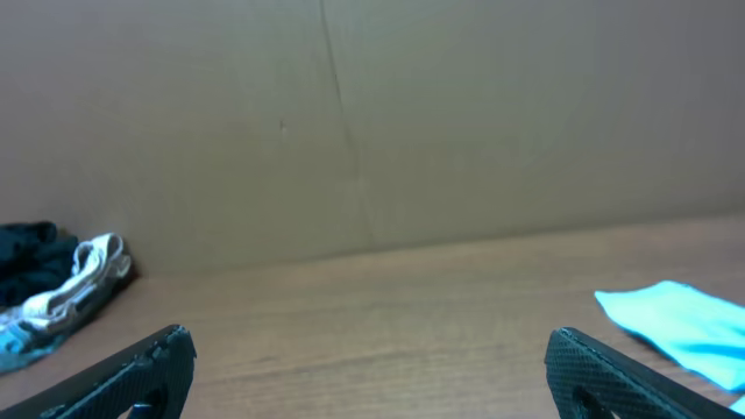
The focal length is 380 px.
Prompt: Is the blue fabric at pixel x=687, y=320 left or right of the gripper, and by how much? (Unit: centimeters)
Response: right: 30.7 cm

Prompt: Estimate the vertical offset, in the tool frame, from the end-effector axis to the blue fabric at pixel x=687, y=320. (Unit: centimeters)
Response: down: 17.9 cm

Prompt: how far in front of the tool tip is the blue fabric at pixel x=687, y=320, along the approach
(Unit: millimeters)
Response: ~215 mm

